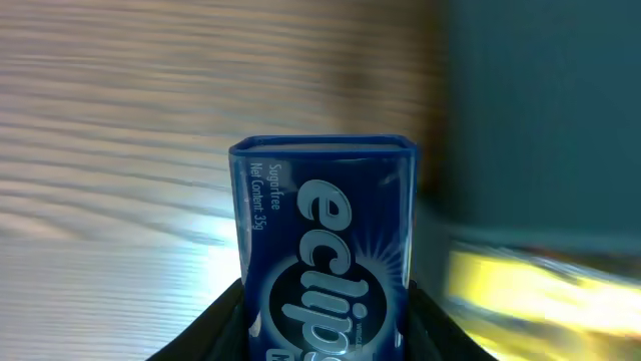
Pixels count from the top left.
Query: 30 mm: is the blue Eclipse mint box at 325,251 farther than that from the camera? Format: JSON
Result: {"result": true}
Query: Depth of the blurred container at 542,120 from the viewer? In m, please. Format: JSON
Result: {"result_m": 0.179}
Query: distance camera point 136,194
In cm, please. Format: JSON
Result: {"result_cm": 19.6}
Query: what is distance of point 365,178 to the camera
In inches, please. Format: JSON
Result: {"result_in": 2.6}
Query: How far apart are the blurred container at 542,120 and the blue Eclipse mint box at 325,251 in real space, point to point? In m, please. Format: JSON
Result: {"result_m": 0.171}
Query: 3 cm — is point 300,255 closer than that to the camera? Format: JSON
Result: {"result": false}
